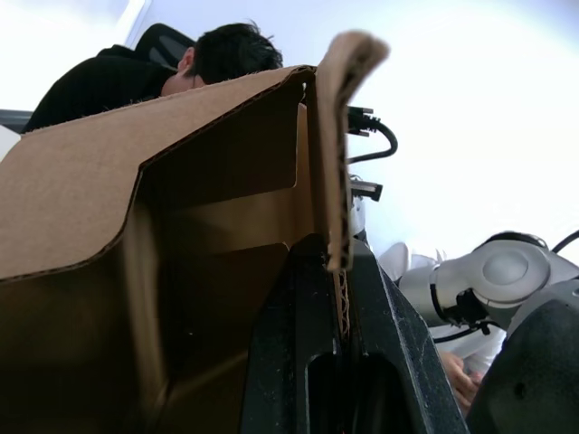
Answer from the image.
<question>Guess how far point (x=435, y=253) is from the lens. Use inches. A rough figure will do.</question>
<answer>That's 41 inches.</answer>
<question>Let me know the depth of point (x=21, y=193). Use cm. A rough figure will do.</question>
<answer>Around 6 centimetres.</answer>
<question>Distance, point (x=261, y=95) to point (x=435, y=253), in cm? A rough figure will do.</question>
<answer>108 centimetres or so.</answer>
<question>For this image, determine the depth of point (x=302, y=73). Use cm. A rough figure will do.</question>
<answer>Close to 7 centimetres.</answer>
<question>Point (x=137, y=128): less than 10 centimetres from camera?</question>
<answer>Yep.</answer>
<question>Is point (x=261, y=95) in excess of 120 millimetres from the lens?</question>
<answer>Nope.</answer>
